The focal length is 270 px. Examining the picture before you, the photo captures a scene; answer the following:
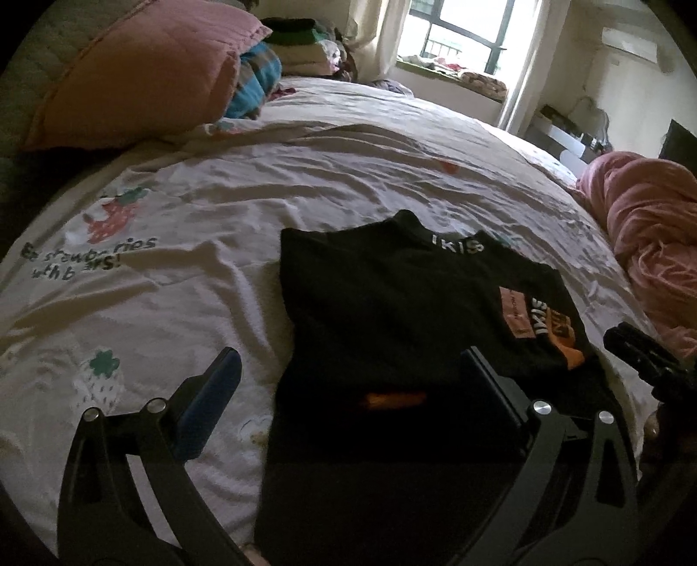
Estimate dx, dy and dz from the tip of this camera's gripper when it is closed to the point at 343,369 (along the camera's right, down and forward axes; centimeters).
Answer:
(-0.3, 2.7, 4.3)

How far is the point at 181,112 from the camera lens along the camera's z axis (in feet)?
1.12

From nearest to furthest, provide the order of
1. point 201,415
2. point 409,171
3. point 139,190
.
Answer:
point 201,415 < point 139,190 < point 409,171

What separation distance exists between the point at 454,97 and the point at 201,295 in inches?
115.87

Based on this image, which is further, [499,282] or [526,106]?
[526,106]

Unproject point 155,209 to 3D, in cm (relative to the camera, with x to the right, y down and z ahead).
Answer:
(-24.7, -8.7, 27.2)

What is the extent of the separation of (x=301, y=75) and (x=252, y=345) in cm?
163.4

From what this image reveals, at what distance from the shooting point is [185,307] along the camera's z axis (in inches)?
8.02

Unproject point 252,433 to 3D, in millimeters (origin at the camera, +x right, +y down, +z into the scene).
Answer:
(-65, 105, 151)

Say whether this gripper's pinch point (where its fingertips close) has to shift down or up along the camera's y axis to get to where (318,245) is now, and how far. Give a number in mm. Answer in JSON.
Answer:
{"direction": "up", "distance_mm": 66}

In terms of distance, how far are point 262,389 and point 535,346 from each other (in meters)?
0.27

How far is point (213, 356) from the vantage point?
182 millimetres

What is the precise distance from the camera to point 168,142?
1.230ft

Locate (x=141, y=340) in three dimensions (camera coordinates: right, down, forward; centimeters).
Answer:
(-17.1, 5.2, 17.0)

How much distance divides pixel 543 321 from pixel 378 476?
0.827 ft

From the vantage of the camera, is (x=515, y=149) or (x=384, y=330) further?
(x=515, y=149)

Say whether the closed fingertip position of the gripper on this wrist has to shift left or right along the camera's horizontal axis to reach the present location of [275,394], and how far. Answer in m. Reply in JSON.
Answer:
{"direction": "left", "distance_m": 0.052}

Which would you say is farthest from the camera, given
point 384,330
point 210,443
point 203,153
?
point 203,153

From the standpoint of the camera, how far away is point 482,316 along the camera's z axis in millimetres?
245

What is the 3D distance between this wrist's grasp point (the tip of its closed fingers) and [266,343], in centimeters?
9.8

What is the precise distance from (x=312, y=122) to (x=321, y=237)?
0.33 m

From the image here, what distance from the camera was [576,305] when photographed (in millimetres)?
318

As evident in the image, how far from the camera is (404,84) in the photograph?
209.0 cm

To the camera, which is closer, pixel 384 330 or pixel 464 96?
pixel 384 330

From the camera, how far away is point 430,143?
2.117 ft

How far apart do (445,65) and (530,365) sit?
10.278 feet

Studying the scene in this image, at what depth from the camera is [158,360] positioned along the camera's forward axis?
0.17m
